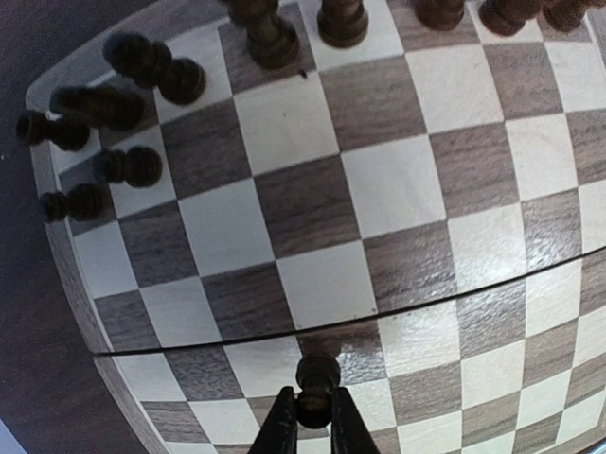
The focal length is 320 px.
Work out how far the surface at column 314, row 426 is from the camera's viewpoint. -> Looks like 3.4 in.
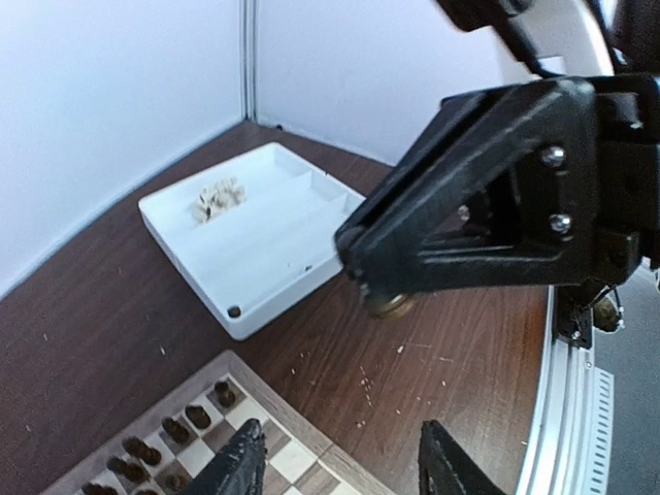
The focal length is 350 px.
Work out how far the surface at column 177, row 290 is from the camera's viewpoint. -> Looks like 16.2 in.
